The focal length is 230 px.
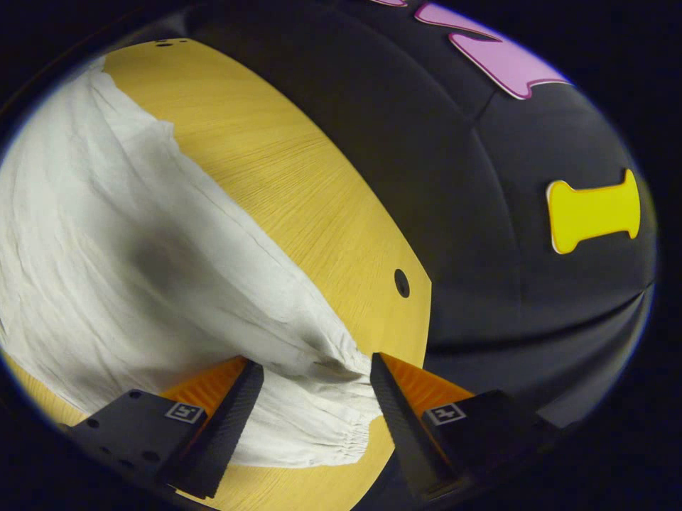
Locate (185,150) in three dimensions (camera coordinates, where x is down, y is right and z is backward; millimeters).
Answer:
(-116, -144, -157)

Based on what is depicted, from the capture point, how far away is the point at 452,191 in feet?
1.229

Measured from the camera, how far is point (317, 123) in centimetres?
39.6

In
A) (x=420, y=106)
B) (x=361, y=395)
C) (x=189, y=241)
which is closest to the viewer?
(x=189, y=241)

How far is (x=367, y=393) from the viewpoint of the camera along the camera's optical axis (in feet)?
0.599

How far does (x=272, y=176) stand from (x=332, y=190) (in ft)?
0.396

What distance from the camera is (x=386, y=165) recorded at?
0.407 metres

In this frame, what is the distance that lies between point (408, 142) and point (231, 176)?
30.6 cm

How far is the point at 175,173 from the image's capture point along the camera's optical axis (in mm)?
134

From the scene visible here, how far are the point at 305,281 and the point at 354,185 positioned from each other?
0.286 meters

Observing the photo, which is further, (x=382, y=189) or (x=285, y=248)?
(x=382, y=189)

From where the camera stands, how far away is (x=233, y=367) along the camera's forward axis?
0.361ft

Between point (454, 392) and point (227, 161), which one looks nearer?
point (454, 392)

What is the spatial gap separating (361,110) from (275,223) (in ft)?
0.999

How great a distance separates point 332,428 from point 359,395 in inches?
1.80

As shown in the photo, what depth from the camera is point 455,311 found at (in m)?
0.550

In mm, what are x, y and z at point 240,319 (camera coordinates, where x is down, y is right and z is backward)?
(50, -69, -141)

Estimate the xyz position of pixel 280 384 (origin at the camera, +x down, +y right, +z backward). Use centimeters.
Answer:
(11.0, -4.2, -14.0)

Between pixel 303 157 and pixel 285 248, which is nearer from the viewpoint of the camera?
pixel 285 248

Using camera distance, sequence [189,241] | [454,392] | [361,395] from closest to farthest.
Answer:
[454,392] → [189,241] → [361,395]

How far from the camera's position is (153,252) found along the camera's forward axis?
0.108 m

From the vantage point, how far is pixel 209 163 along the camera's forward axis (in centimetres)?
17.8

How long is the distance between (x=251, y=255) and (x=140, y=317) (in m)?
0.102
